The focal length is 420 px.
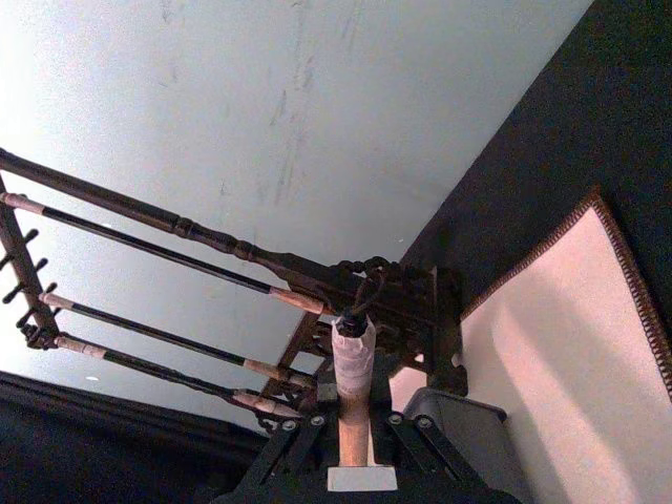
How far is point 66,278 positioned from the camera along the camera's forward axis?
0.644 meters

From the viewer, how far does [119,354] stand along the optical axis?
0.423 meters

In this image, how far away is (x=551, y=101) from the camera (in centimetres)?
27.9

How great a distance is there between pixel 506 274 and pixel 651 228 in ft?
0.299

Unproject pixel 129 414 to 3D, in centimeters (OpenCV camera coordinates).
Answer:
(-50.8, 40.3, 102.2)

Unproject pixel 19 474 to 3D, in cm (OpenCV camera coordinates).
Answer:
(-68.6, 48.4, 89.7)

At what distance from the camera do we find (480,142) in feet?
1.200

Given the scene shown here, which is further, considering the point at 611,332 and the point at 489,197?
the point at 489,197

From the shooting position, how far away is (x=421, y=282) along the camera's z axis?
31.3 centimetres

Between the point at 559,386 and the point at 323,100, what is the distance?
0.282m

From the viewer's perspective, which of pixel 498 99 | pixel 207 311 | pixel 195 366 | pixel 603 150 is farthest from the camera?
pixel 195 366

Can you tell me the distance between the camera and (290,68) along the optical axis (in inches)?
13.50

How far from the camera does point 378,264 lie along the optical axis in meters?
0.312

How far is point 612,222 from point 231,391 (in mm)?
374

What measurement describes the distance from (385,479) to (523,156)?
0.262 metres

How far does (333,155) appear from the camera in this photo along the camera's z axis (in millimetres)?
402

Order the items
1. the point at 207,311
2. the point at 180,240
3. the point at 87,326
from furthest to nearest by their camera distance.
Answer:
1. the point at 87,326
2. the point at 207,311
3. the point at 180,240

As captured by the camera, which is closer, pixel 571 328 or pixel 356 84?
pixel 571 328

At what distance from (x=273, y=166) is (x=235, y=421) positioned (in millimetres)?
836

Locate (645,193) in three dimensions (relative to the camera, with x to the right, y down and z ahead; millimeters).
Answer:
(138, -26, 182)

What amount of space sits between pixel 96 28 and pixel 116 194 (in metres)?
0.181

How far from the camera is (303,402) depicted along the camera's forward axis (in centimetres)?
43.4

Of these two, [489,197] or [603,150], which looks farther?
[489,197]
